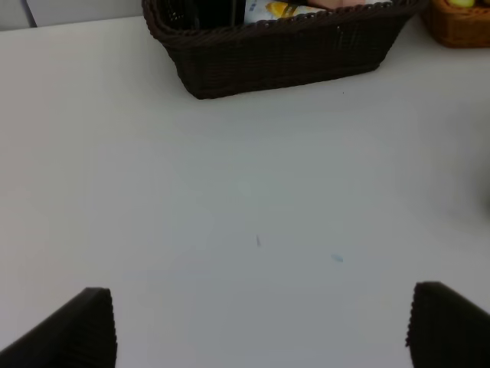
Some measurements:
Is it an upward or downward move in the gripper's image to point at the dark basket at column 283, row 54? The answer is up.
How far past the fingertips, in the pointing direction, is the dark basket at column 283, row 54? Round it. 42 cm more.
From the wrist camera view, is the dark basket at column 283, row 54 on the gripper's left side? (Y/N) N
